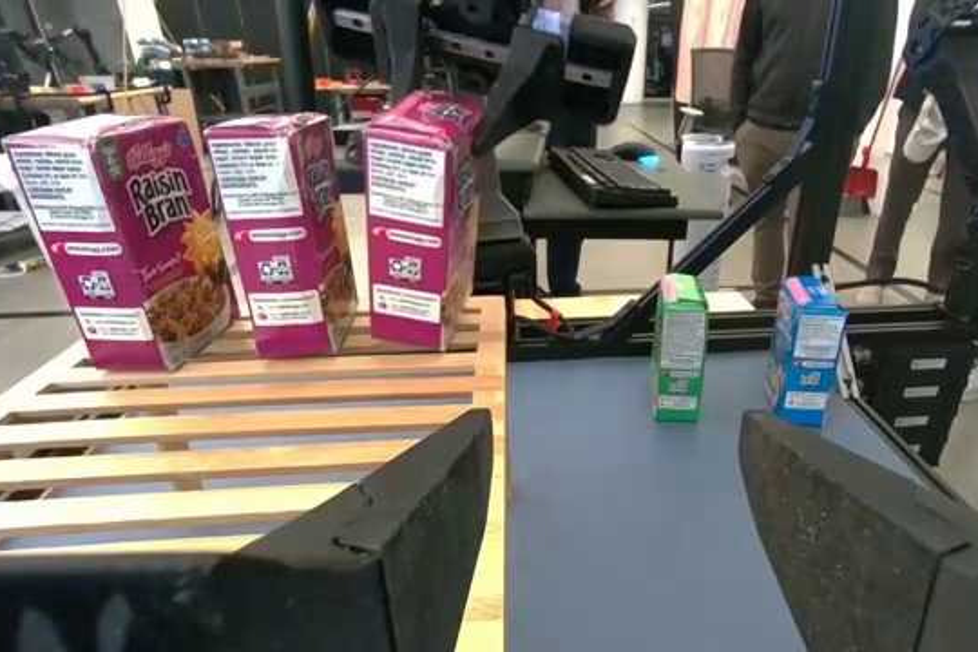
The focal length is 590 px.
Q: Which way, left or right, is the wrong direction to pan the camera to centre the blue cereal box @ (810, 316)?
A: left
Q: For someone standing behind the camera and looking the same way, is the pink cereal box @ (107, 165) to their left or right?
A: left
